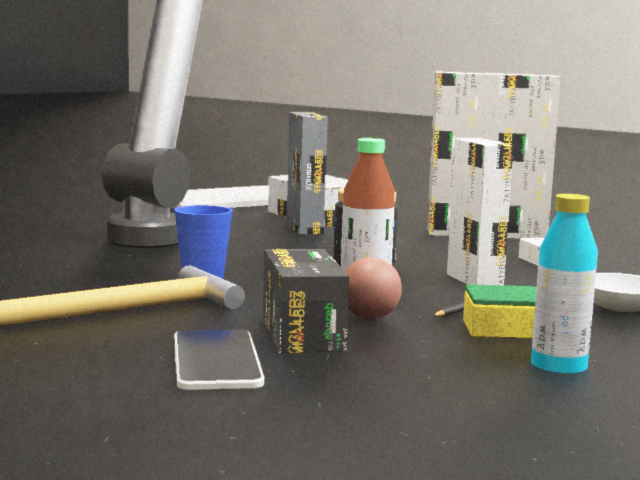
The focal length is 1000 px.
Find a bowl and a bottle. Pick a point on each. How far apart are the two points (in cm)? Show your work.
Bowl: at (616, 298), depth ~ 111.8 cm
Bottle: at (368, 207), depth ~ 111.3 cm
Gap across the image ~ 29.7 cm
Depth gap = 111.8 - 111.3 = 0.5 cm
Straight-line distance = sqrt(gap across the image**2 + depth gap**2) = sqrt(29.7**2 + 0.5**2) = 29.7 cm
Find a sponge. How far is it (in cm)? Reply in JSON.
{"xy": [500, 311], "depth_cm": 101.8}
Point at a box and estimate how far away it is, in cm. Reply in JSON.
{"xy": [503, 120], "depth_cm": 152.6}
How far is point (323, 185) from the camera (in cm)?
153.3
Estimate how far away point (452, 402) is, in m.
0.84
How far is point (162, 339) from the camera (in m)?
0.98
